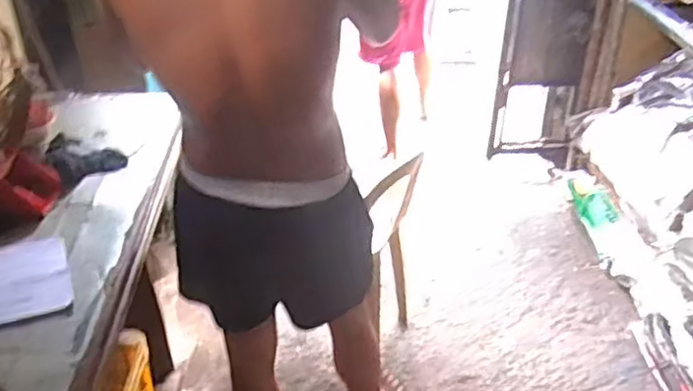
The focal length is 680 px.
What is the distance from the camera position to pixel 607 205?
2356 mm

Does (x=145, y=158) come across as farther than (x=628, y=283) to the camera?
No

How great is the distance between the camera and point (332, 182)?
3.989ft

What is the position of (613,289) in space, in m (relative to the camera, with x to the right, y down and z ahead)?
(0.848, 0.297, 2.201)

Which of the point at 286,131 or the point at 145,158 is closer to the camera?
the point at 286,131

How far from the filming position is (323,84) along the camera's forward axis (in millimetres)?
1069

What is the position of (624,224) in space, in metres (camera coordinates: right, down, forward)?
(0.909, 0.093, 2.265)

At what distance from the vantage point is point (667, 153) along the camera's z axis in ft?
6.576

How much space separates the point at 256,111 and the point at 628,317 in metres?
1.529

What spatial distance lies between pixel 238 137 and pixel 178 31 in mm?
201

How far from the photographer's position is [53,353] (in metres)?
1.020

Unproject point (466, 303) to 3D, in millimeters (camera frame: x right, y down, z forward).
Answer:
(375, 341, 2159)

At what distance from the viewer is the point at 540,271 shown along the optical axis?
2.294 meters

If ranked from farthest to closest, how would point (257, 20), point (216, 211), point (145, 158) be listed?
point (145, 158), point (216, 211), point (257, 20)

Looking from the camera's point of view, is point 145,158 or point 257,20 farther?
point 145,158

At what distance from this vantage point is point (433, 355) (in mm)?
1996

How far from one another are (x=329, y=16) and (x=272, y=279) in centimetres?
60.9

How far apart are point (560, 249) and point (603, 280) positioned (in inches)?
7.08

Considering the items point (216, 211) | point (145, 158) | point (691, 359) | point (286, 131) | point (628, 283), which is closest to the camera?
point (286, 131)

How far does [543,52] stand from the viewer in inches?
99.51

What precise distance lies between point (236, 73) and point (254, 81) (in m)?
0.030

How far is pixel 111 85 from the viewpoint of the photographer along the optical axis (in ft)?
7.005

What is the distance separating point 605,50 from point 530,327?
102.2cm
